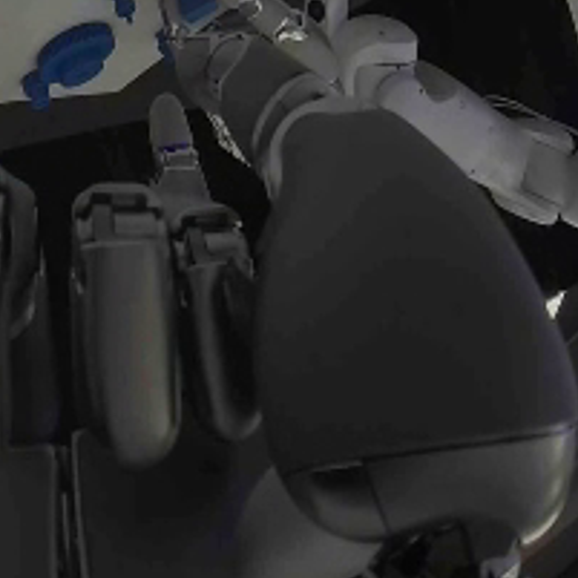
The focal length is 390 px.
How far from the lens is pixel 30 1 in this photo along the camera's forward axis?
149 millimetres

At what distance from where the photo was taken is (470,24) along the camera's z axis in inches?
56.31

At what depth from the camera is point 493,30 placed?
1.463 meters

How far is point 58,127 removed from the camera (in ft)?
1.276

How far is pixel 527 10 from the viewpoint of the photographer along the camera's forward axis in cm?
154.1
